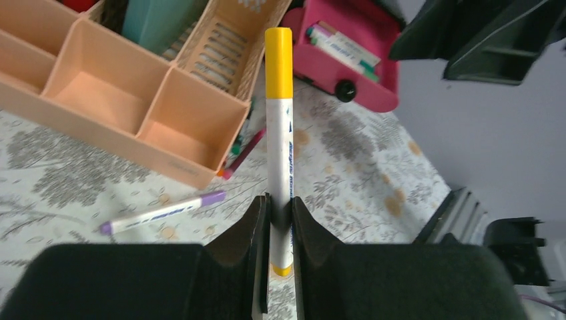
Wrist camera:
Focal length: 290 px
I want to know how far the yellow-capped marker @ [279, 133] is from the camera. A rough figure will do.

approximately 13 cm

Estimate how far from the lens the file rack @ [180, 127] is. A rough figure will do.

approximately 33 cm

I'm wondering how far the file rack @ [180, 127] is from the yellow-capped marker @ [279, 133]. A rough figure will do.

approximately 23 cm

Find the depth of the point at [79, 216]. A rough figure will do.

approximately 25 cm

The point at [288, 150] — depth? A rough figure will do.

approximately 14 cm

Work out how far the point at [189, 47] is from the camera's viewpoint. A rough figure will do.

approximately 35 cm

